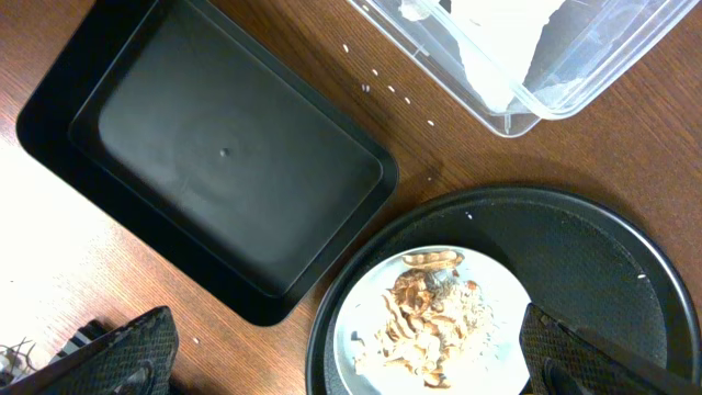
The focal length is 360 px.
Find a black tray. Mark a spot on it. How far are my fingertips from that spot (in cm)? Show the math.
Where the fingertips would meet: at (348, 324), depth ≈ 9.5 cm
Black tray: at (171, 121), depth ≈ 32.3 cm
Forward = object depth − fingertip depth = 32.3 − 9.5 = 22.8 cm
Right of the fingertips ≈ -16.3 cm
Down from the fingertips ≈ -10.4 cm
Distance = √(forward² + right² + down²) = √(22.8² + (-16.3)² + (-10.4)²) = 29.9 cm
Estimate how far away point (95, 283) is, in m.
0.345
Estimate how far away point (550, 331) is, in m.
0.082
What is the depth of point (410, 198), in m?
0.330
